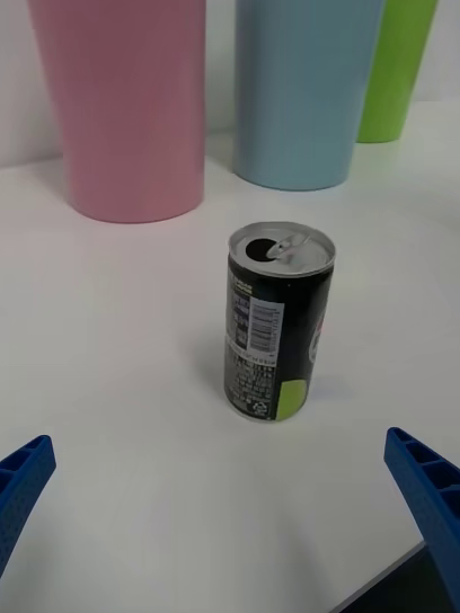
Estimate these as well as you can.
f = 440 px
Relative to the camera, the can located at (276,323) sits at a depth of 8 inches.
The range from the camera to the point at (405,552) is 8 inches.
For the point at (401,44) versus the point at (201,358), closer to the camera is the point at (201,358).
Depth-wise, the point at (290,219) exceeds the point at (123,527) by 11 inches.
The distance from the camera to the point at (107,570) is 8 inches.
